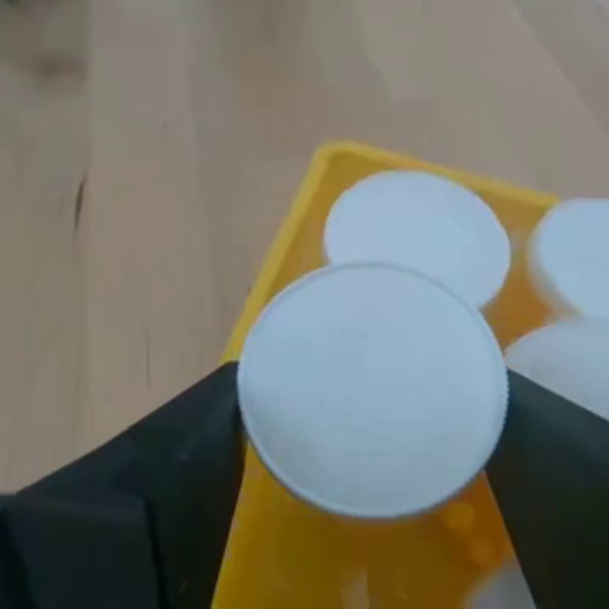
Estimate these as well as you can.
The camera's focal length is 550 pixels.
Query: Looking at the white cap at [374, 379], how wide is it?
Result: 45 millimeters
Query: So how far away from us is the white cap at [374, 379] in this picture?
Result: 106 millimeters
